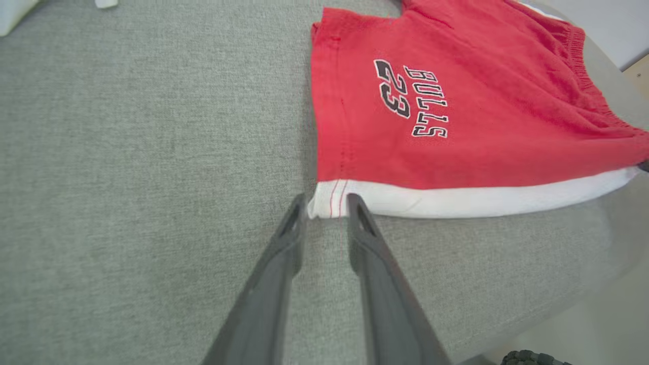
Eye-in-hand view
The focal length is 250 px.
The camera is separated from the shorts seen at column 456, row 101 by 18cm.
As the crow flies, the surface at column 256, row 73 to the shorts seen at column 456, row 101 is 14cm.
The camera sees the surface at column 168, row 208 at a depth of 11cm.
Out of the surface at column 341, row 323 and the surface at column 256, row 73, closest to the camera is the surface at column 341, row 323.
